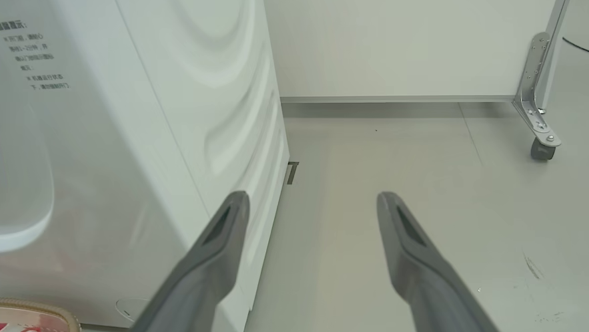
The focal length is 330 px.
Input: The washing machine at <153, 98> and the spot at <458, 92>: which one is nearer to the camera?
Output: The washing machine at <153, 98>
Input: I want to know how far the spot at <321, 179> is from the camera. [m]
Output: 0.802 meters
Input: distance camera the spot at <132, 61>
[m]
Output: 0.258 meters
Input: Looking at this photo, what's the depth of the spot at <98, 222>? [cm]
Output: 32.2 centimeters
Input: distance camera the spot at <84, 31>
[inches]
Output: 8.4 inches
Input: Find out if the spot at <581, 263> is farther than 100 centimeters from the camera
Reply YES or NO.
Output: NO
